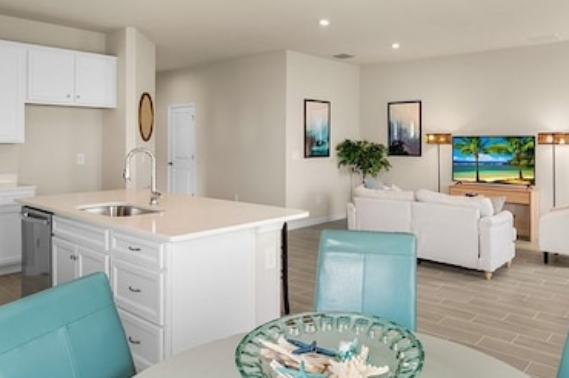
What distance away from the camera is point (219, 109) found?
8.42 m

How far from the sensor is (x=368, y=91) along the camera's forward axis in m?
8.63

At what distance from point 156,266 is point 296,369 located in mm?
1666

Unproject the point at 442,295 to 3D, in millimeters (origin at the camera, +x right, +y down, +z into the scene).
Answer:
(1404, 939, 4322)

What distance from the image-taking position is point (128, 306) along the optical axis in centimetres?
291

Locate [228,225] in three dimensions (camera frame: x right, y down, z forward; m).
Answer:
(-0.30, 0.19, 2.79)

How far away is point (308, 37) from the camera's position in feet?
20.8

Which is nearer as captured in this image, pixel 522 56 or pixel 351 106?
pixel 522 56

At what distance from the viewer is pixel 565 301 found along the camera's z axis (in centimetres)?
405

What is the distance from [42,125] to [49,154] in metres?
0.34

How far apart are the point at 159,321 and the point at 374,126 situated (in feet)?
21.6

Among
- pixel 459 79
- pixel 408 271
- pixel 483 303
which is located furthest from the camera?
pixel 459 79

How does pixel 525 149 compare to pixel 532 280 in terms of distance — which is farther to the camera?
pixel 525 149

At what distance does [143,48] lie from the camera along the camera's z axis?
6.20 metres

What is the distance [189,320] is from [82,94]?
13.1ft

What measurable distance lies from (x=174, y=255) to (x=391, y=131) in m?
6.39

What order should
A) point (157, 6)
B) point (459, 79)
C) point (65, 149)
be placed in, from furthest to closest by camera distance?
point (459, 79)
point (65, 149)
point (157, 6)

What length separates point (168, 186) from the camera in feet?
31.7

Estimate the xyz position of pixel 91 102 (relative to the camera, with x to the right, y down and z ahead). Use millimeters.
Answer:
(-2219, -1026, 5873)

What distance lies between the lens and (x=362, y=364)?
109 cm

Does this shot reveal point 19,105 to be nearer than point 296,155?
Yes

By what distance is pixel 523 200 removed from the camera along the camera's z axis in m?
6.47

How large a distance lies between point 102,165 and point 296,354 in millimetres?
5684
